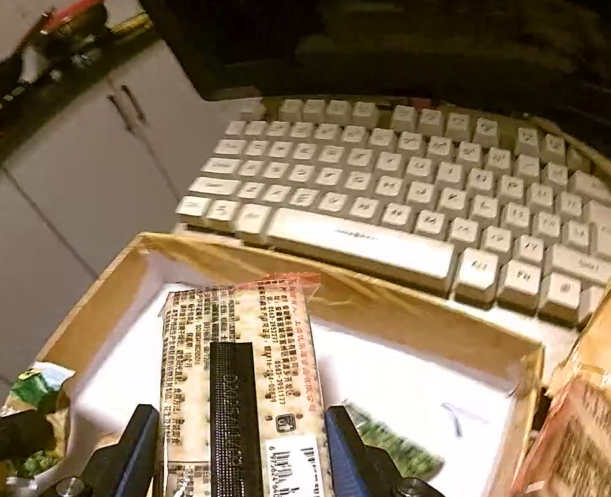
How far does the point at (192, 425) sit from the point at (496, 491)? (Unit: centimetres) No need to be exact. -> 14 centimetres
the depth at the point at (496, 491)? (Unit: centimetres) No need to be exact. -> 14 centimetres
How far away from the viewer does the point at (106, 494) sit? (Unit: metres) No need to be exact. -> 0.06 metres
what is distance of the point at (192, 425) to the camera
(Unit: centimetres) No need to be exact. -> 10 centimetres
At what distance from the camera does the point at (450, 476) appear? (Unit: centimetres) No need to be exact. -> 15 centimetres
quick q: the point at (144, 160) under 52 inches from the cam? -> yes
